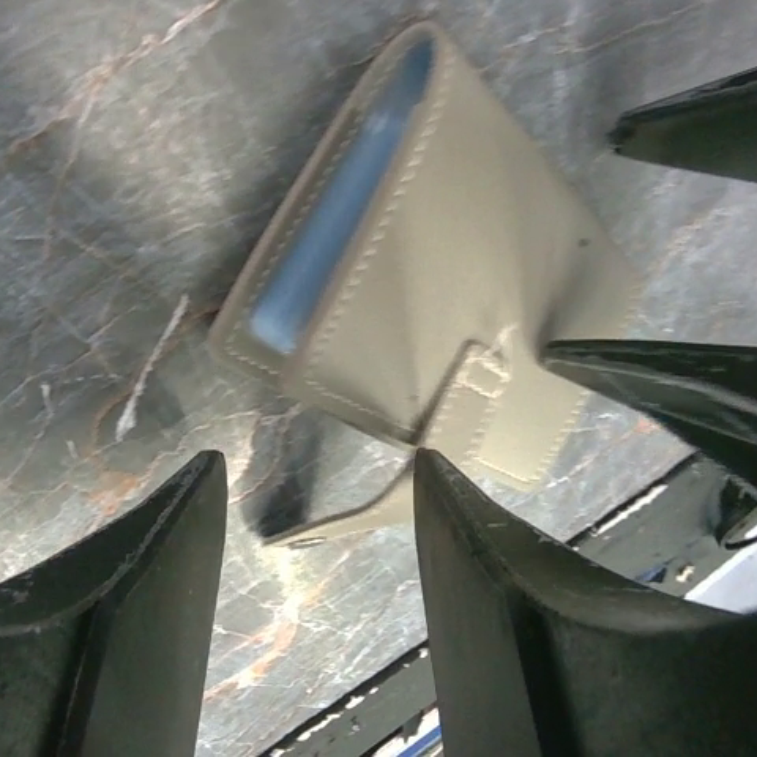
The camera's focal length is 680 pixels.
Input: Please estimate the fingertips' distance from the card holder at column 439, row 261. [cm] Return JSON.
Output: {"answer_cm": 5.1}
